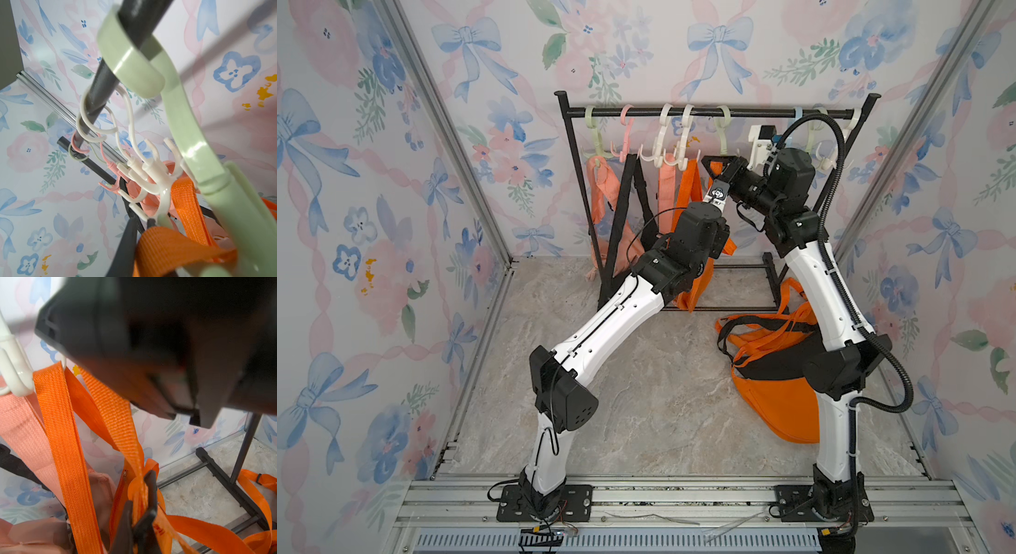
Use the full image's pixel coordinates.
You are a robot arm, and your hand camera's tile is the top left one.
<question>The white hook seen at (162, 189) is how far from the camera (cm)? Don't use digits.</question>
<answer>Sixteen centimetres.</answer>
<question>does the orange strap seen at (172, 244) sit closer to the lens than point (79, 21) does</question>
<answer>Yes.</answer>
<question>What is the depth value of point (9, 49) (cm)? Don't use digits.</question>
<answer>Fifty-six centimetres.</answer>
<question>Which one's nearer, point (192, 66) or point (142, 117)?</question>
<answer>Point (192, 66).</answer>
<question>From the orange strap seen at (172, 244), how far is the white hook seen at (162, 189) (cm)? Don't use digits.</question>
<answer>Nine centimetres.</answer>
